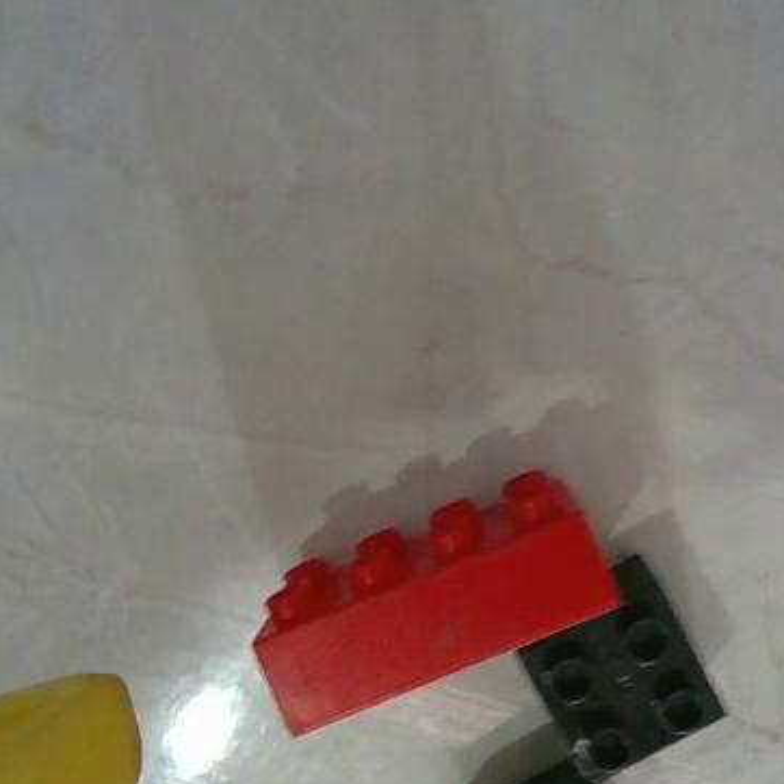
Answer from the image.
Would the red lego at (x=503, y=575) have to shift right in the image to move horizontally toward the small black plastic cube at (x=624, y=687)?
=> yes
If a divider is placed between the small black plastic cube at (x=624, y=687) and the red lego at (x=503, y=575), on which side of it in the image does the red lego at (x=503, y=575) end up, right or left?
=> left
